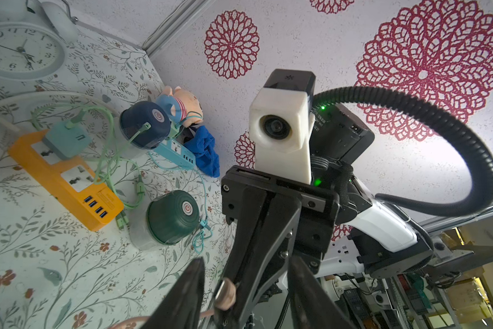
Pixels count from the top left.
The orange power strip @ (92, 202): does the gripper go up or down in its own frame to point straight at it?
down
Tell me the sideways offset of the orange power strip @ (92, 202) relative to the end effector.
left 0.247m
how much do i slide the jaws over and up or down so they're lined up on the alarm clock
left 0.298m, then up 0.112m
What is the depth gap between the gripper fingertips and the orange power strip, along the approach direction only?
0.170m
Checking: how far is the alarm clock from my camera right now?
0.254m
